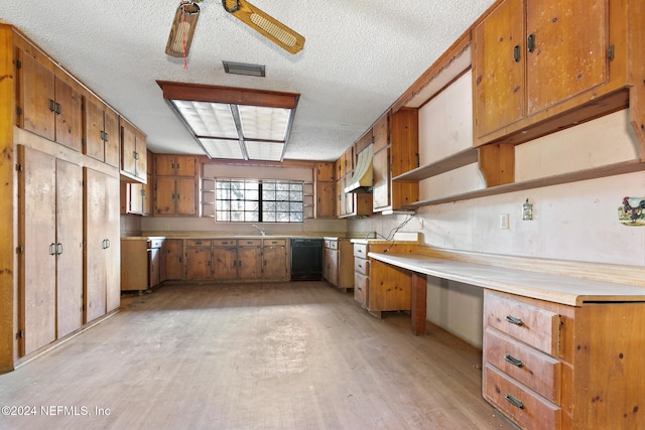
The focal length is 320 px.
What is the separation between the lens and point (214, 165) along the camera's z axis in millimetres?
6395

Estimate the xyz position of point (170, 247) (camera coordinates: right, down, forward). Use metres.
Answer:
(-2.72, 0.58, 5.69)

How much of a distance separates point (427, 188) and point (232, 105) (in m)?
2.28

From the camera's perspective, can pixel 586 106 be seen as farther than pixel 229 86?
No

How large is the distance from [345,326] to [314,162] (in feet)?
13.3

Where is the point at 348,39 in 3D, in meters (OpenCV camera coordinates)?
(0.19, -1.32, 2.38)

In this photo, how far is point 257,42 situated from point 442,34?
1.38 meters

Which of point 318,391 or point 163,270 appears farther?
point 163,270

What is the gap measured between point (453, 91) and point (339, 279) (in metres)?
3.20

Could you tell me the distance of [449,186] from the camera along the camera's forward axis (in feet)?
9.98

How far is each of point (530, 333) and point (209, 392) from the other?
1834mm

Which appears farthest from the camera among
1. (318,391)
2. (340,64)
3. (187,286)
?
(187,286)

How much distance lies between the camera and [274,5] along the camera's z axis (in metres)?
2.01

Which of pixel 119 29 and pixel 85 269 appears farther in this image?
pixel 85 269

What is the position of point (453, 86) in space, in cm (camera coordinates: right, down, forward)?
(119, -118, 290)

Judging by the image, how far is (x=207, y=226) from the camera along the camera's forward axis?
637 centimetres

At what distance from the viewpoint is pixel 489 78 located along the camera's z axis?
6.68 ft

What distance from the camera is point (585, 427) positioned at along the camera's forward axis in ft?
4.12

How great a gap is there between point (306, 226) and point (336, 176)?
1.21 metres

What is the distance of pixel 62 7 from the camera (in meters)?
2.06

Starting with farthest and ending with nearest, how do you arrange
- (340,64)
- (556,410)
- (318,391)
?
(340,64) > (318,391) > (556,410)

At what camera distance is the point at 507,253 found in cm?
224

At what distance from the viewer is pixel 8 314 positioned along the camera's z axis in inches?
88.6
